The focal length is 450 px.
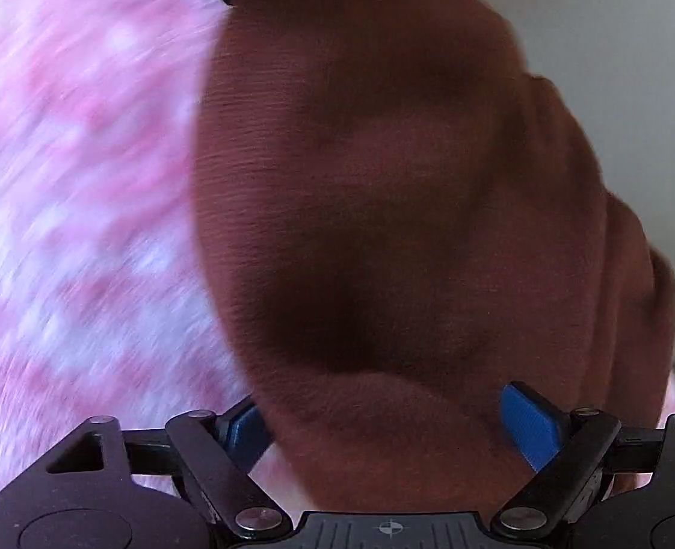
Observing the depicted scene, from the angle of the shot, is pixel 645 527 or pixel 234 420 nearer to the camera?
pixel 645 527

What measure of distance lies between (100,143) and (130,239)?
0.132 feet

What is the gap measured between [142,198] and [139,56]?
2.46 inches

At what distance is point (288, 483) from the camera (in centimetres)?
12.7

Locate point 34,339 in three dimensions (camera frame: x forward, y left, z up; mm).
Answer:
(127, 104, -21)

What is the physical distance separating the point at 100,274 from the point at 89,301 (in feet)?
0.033

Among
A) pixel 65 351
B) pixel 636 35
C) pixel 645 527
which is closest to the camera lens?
pixel 645 527

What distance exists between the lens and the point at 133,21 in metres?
0.156

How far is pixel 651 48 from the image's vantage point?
2.200 ft

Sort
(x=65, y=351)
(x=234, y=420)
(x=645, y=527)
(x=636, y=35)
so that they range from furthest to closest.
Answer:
(x=636, y=35) > (x=65, y=351) > (x=234, y=420) > (x=645, y=527)

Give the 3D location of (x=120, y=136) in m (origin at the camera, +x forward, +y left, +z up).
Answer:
(0.152, 0.084, 0.052)

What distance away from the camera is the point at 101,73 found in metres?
0.151

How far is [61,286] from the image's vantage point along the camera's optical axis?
13.5cm

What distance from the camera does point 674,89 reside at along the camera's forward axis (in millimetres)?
693

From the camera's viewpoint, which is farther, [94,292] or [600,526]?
[94,292]

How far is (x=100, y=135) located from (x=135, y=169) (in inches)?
0.84

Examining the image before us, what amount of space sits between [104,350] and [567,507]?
141mm

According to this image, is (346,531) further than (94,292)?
No

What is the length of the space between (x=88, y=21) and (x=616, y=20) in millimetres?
948

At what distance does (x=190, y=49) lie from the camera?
16.5 cm

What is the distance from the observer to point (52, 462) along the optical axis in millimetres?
67

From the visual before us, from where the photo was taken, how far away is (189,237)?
158 mm

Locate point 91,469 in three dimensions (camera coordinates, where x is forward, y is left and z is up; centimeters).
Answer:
(7.7, 5.2, -3.9)
